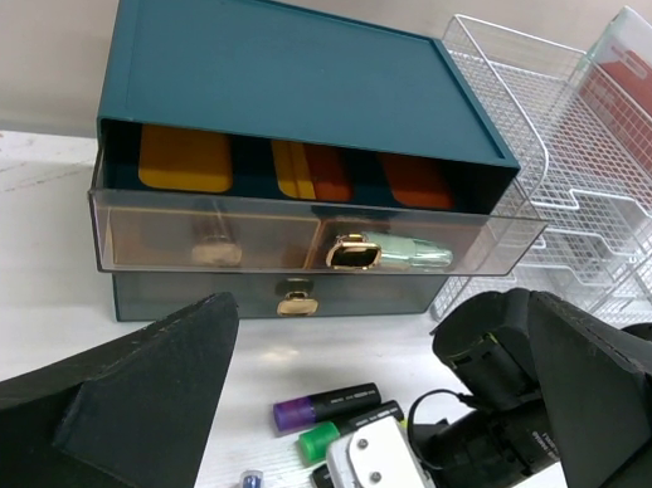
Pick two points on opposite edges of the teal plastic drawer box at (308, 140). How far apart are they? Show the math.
Real size ≈ 31.9 cm
Edges: (99, 118), (517, 163)
Size in the image = √((517 − 99)² + (163 − 118)²) = 420 px
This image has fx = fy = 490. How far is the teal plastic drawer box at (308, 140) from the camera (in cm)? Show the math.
Distance = focal length × real size / size in the image = 490 × 31.9 / 420 = 37.2 cm
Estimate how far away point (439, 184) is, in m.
0.508
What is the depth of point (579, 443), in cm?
10.6
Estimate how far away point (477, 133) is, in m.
0.454
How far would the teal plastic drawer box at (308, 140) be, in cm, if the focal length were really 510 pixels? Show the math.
Distance = focal length × real size / size in the image = 510 × 31.9 / 420 = 38.7 cm
